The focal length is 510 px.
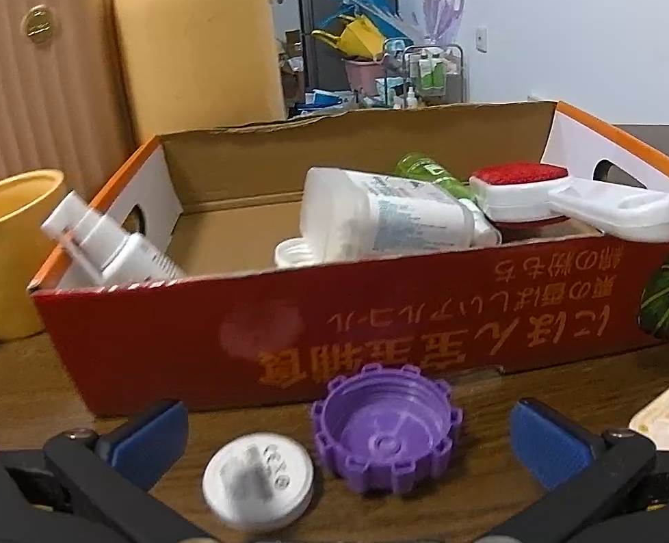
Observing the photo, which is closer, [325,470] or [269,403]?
[325,470]

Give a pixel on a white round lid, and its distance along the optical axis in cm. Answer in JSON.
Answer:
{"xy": [260, 478], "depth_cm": 17.0}

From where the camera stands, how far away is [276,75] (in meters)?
0.423

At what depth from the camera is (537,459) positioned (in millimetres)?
117

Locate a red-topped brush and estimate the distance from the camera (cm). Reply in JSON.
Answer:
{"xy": [523, 189], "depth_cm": 25.3}

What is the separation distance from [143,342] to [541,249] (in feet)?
0.505

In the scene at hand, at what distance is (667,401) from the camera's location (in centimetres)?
14.9

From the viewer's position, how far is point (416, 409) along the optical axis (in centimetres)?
18.7

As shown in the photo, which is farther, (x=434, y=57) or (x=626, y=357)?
(x=434, y=57)

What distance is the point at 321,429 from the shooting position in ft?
0.570

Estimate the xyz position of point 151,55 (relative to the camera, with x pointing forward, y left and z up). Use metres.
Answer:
(0.362, 0.146, 0.171)

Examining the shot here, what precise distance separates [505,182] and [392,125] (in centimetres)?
13.6

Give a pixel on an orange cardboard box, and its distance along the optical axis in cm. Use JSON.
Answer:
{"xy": [394, 327], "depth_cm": 19.2}

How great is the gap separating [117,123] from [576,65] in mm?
1157

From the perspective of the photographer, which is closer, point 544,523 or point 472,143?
point 544,523

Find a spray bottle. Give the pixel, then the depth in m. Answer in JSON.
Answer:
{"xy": [105, 245], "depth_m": 0.211}

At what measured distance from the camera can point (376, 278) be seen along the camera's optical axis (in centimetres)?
17.8

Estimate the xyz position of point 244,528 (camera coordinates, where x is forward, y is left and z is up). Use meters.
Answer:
(0.159, 0.032, -0.089)

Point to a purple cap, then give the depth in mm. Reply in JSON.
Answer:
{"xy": [387, 428], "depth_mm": 184}

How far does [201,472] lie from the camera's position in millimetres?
185

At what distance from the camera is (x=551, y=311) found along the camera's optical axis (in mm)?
196

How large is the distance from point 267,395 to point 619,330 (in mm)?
160
